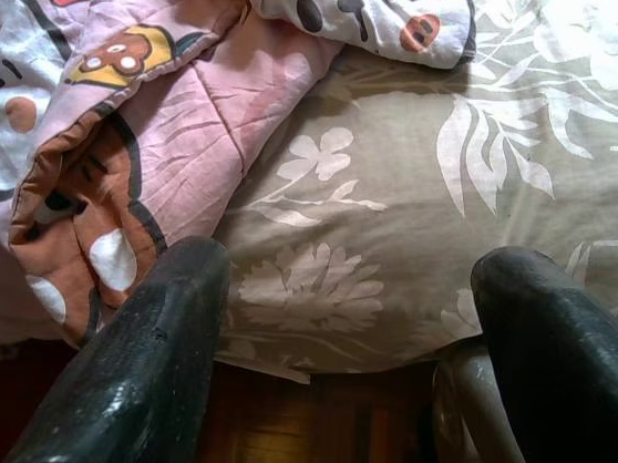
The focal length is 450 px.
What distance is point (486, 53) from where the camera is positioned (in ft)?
1.067

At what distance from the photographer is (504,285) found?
0.280 feet

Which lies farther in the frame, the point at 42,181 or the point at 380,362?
the point at 380,362

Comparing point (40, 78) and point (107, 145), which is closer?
point (107, 145)

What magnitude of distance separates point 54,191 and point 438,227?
0.255m

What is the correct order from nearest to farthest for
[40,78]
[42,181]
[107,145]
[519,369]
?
[519,369]
[42,181]
[107,145]
[40,78]

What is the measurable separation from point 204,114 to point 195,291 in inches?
9.93

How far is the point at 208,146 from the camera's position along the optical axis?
29.6 cm

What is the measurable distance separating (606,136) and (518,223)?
0.081 meters

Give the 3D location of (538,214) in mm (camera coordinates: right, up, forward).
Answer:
(150, 11, 286)

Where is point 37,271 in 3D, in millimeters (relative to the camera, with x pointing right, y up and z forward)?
(-172, -26, 282)

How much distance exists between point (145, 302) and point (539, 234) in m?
0.279

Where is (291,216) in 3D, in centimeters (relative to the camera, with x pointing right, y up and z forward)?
(-1.2, 1.0, 31.0)

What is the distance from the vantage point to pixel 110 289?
0.294 m

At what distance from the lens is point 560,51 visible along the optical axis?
31.5cm

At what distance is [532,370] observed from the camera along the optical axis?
7.5 cm

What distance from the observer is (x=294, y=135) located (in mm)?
325

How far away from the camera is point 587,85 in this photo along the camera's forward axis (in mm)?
301

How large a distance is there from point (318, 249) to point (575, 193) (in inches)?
6.79

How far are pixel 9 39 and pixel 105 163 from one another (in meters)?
0.153

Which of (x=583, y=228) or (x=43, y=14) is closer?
(x=583, y=228)

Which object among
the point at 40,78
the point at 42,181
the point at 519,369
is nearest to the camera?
the point at 519,369

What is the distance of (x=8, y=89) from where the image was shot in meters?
0.353
